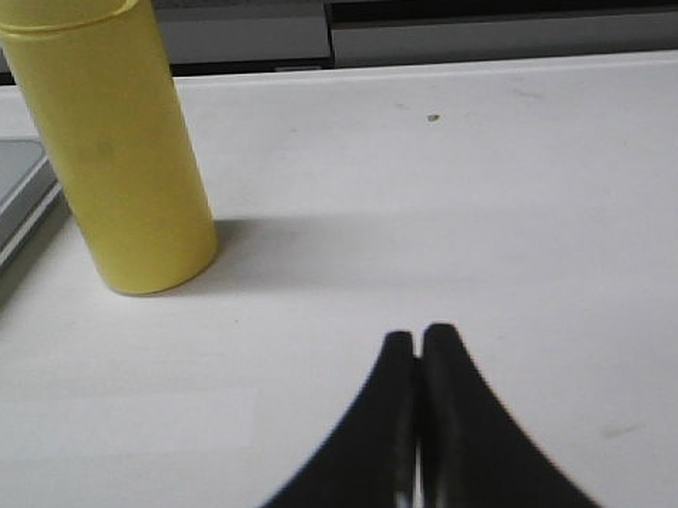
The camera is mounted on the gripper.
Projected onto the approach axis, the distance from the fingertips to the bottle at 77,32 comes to 18.1 cm.
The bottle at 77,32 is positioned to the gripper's left.
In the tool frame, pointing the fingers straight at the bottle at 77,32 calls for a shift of 13.8 cm to the left and 3.2 cm up.
